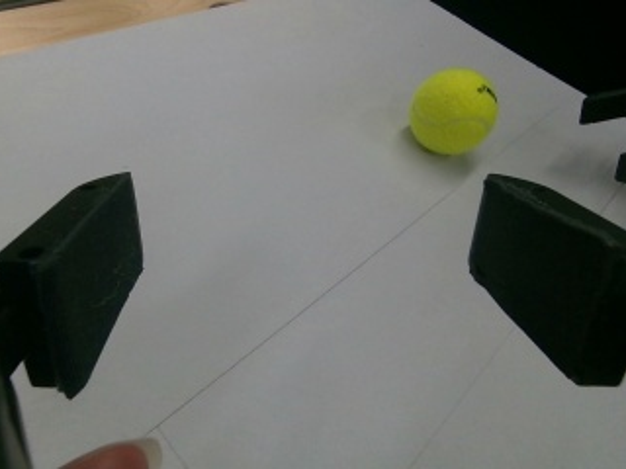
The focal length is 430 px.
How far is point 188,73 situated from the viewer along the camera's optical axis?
0.351 m

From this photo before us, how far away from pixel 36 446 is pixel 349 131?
295 millimetres

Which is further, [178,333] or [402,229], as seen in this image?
[402,229]

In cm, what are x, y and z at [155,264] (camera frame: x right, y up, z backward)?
(-8.9, -1.7, -23.4)

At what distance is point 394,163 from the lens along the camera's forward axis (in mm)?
346

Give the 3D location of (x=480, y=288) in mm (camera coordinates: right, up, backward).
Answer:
(110, -36, -290)

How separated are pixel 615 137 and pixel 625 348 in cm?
48.7

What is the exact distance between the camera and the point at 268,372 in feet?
0.708

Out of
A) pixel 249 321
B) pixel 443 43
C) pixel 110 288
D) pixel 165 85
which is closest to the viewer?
pixel 110 288

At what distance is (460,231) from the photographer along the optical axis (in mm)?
318

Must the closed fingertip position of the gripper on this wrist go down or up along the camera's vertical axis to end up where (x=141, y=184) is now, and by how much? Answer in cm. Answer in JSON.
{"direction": "up", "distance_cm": 2.8}

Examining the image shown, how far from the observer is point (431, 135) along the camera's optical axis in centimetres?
33.9

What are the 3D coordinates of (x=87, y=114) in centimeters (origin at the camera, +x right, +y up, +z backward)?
(-16.3, 8.7, -29.3)

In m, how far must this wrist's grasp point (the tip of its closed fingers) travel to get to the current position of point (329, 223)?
0.181

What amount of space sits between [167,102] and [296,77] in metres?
0.124

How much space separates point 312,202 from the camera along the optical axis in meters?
0.296

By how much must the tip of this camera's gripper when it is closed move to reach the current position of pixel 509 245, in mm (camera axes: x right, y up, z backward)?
(45, -7, 15)

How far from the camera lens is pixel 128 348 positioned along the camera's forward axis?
7.97 inches

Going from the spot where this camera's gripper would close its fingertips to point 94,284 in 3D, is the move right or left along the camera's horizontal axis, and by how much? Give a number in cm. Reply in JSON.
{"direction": "left", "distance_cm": 3.8}

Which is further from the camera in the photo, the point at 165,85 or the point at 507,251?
the point at 165,85

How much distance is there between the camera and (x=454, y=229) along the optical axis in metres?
0.318

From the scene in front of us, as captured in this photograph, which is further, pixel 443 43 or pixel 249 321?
pixel 443 43

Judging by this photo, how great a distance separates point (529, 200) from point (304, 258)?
0.185 metres

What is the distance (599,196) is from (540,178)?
0.057 meters

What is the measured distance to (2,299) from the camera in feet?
0.215

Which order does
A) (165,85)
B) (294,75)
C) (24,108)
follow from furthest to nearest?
(294,75)
(165,85)
(24,108)

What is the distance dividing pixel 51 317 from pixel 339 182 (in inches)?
10.32
